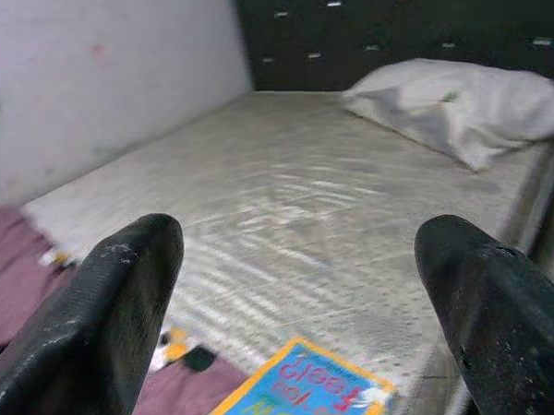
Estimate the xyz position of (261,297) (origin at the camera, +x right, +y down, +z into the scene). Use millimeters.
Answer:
(-25, 147, 615)

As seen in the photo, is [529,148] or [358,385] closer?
[358,385]

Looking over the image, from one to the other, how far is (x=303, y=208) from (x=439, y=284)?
73.2cm

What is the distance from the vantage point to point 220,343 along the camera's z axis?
0.549 metres

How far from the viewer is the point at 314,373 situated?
47.2 cm

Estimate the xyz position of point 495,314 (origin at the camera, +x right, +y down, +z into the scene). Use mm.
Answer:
(40, 20, 69)

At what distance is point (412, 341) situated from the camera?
496 millimetres

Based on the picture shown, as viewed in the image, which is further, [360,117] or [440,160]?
[360,117]

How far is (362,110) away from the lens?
1.163 m

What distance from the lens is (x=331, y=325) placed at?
543 millimetres

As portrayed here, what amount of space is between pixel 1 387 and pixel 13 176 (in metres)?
1.242

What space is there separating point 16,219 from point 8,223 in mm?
19

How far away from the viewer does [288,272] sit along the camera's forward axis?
0.656m

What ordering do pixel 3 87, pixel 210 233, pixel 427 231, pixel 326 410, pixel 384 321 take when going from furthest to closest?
pixel 3 87, pixel 210 233, pixel 384 321, pixel 326 410, pixel 427 231

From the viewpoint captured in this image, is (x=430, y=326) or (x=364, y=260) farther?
(x=364, y=260)

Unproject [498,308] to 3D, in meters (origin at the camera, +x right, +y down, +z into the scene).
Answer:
(0.041, 0.019, 0.068)

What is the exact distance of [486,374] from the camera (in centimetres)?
7.1

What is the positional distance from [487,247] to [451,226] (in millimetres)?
19

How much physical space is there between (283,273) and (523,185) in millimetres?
515

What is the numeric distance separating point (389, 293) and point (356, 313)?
63 millimetres

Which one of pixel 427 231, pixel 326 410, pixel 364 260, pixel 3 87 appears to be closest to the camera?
pixel 427 231

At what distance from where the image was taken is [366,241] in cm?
69.0

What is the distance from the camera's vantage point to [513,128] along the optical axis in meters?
0.842
